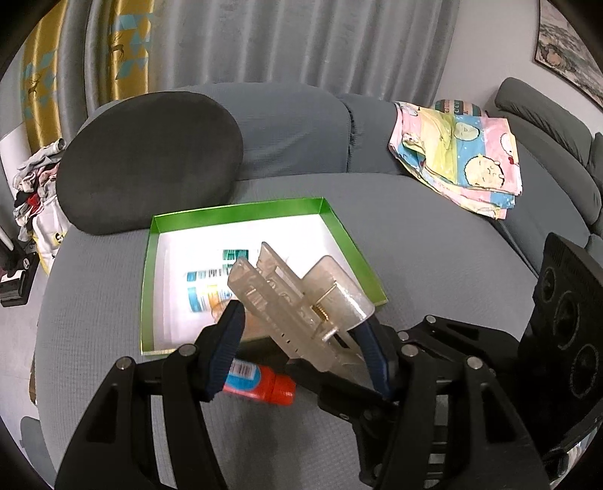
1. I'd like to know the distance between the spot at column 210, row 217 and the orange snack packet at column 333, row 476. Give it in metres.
I don't see an orange snack packet.
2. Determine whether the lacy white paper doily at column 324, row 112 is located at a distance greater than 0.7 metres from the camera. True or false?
I don't see the lacy white paper doily anywhere in the frame.
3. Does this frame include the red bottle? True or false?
True
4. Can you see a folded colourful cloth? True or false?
True
